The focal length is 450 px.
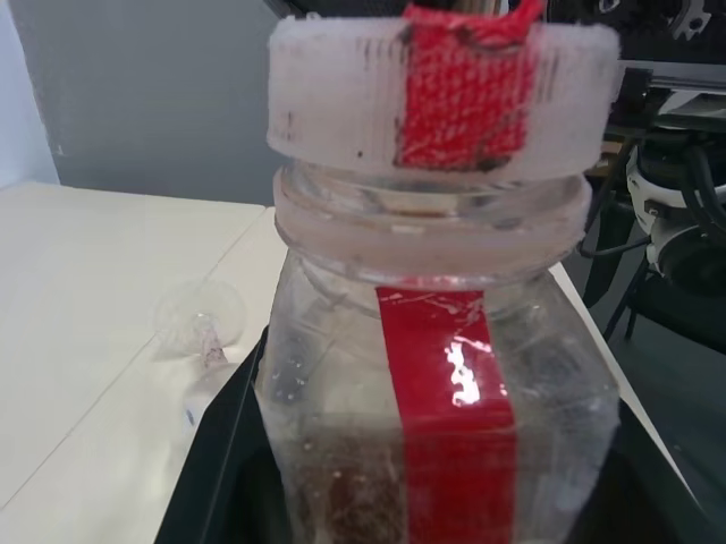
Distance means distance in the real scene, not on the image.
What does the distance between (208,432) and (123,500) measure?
24.2 cm

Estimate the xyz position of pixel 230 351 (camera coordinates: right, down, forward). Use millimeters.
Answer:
(-106, 63, 353)

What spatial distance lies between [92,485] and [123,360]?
0.109 meters

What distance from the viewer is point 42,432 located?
28.4 cm

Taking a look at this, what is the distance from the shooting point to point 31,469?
261mm

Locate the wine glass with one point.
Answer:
(202, 322)

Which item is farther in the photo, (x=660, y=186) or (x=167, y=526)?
(x=660, y=186)

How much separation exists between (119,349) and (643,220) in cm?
40.0

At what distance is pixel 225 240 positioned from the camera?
20.83 inches

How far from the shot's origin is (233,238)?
0.536 metres

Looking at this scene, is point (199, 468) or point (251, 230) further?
point (251, 230)

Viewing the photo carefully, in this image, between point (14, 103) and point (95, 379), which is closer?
point (95, 379)

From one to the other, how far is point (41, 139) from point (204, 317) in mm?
565

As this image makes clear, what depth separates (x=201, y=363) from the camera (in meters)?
0.342

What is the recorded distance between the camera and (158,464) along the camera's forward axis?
0.270m

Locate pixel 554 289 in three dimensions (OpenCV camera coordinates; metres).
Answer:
(0.030, 0.003, 0.069)

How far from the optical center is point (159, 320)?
0.384 m

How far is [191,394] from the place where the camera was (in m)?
0.287
